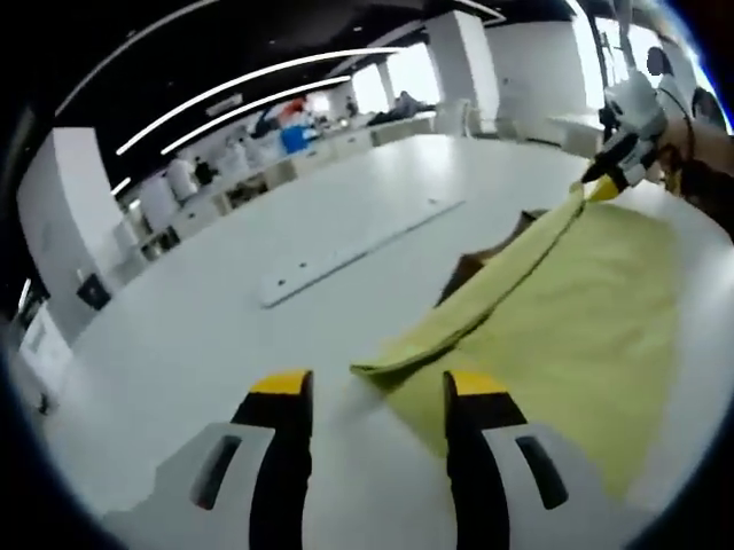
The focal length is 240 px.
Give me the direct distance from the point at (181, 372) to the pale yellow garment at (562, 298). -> The actual distance between the point at (181, 372) and the pale yellow garment at (562, 298) is close to 355 millimetres.
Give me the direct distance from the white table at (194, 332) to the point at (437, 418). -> The actual distance between the white table at (194, 332) and the point at (437, 418) is close to 274 millimetres.
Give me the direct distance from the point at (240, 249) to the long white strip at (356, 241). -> The actual distance between the point at (240, 249) and the long white strip at (356, 241) is close to 234 millimetres.
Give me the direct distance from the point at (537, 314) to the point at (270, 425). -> The actual distance between the point at (537, 314) and the point at (270, 425) is close to 169 millimetres.
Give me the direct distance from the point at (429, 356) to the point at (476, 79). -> The actual distance between the point at (429, 356) and the point at (476, 79) is close to 4363 millimetres.
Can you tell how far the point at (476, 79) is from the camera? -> The point at (476, 79) is at a depth of 2768 millimetres.
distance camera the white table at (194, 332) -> From where the picture was taken, the white table at (194, 332) is about 224 millimetres away.
